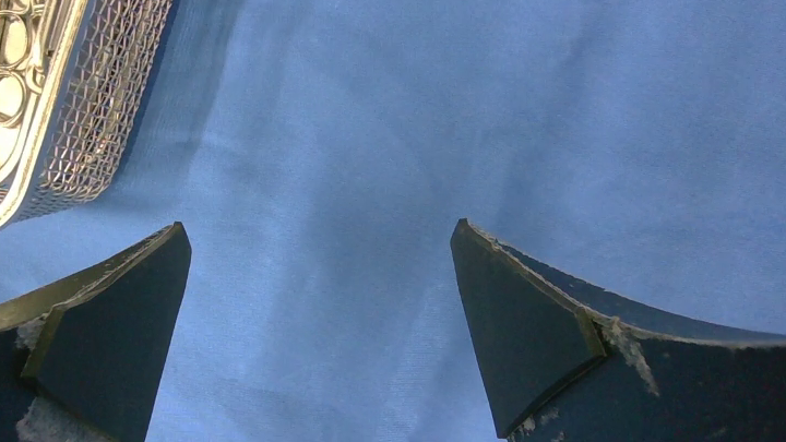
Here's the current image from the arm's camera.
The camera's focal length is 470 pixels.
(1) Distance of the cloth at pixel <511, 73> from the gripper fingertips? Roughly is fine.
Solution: 121 mm
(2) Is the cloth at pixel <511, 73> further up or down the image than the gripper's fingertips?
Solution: up
